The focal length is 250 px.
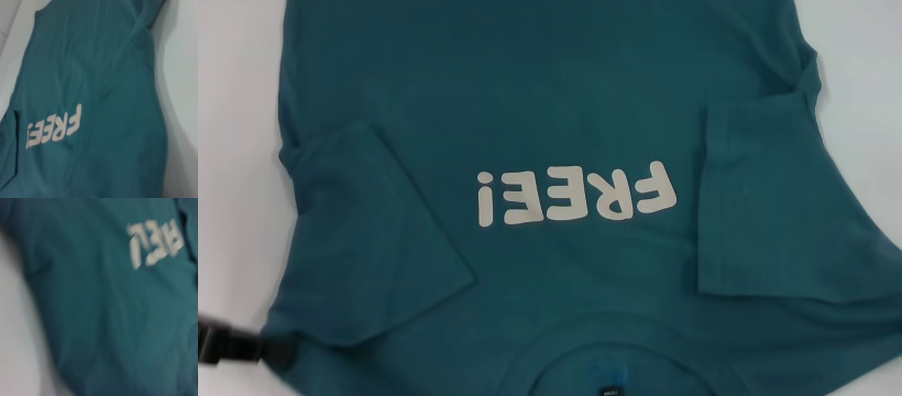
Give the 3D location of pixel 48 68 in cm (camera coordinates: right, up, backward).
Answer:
(-11.5, 7.1, -57.3)

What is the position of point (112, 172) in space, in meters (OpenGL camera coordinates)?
(0.015, -0.083, -0.285)

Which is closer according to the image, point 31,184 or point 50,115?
point 31,184

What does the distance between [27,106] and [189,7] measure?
381mm

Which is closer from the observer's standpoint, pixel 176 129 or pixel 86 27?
pixel 176 129

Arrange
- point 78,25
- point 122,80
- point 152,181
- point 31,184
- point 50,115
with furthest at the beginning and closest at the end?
point 78,25 > point 50,115 > point 31,184 > point 122,80 > point 152,181

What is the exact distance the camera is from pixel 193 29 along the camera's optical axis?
297 mm

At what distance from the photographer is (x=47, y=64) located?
1.932 feet

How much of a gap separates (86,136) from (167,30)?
175 millimetres

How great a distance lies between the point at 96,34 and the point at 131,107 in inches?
8.13

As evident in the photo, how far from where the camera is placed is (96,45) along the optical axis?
1.456ft

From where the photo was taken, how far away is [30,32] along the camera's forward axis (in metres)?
0.858

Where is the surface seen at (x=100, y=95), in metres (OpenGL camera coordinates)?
(0.001, 0.004, -0.362)

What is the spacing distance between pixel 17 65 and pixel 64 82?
1.294 ft

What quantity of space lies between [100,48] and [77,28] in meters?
0.137

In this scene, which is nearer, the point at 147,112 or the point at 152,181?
the point at 152,181

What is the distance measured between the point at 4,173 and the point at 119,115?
303 millimetres

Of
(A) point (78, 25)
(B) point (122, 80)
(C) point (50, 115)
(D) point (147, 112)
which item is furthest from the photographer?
(A) point (78, 25)

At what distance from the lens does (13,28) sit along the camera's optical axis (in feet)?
3.600

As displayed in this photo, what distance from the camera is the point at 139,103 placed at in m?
0.301

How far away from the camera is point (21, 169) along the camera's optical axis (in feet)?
1.446

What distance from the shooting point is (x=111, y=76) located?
36.4 centimetres

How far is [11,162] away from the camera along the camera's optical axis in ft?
1.597
